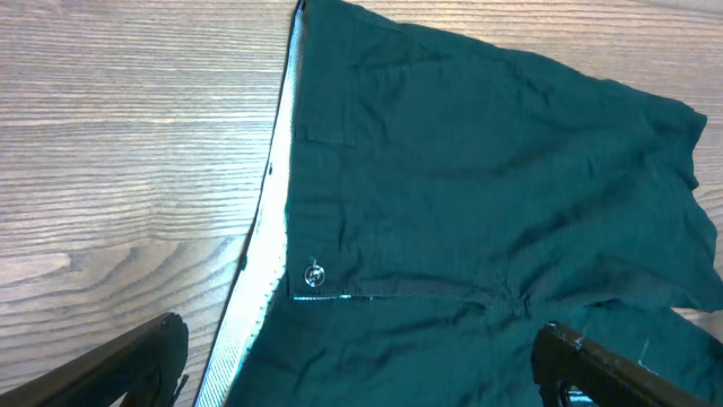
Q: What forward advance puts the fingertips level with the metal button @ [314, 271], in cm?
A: ~15.8 cm
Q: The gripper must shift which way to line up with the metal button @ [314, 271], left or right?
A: left
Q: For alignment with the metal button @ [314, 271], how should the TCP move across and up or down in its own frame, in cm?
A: left 3.6 cm, down 9.7 cm
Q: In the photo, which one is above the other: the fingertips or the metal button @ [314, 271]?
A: the metal button @ [314, 271]
